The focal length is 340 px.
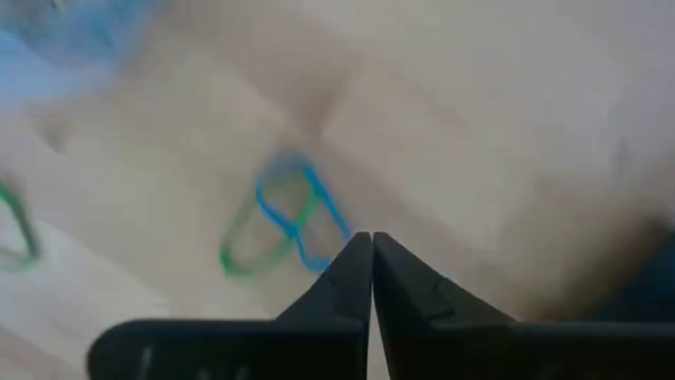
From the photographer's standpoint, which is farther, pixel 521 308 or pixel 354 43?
pixel 521 308

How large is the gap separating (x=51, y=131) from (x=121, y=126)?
4.3cm

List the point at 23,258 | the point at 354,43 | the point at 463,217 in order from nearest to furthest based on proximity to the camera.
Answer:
the point at 354,43 < the point at 463,217 < the point at 23,258

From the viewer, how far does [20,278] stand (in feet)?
0.721

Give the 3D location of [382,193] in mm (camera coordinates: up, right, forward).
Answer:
(-2, 25, 186)

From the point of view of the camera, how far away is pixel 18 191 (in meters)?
0.202

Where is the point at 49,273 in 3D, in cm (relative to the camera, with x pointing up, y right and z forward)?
(-5.4, -18.4, 21.7)

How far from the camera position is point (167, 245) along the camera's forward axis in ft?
0.673

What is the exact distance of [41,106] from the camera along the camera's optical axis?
0.187 metres

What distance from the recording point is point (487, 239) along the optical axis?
18.9cm

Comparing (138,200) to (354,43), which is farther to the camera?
(138,200)

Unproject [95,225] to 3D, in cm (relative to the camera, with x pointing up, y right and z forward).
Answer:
(-2.1, -14.6, 20.5)

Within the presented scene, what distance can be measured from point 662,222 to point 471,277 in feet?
0.334

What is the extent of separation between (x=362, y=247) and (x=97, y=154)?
180 mm

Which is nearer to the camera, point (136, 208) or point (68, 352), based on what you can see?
point (136, 208)

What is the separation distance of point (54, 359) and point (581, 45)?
37.2 cm

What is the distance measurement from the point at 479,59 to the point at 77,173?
22.8 centimetres

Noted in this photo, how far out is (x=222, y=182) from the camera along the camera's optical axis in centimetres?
19.1

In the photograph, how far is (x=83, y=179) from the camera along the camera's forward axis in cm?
19.7

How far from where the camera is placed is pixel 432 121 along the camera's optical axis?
6.84 inches

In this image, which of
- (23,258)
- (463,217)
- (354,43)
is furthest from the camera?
(23,258)

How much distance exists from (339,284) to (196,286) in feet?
0.569

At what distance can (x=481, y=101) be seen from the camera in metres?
0.170
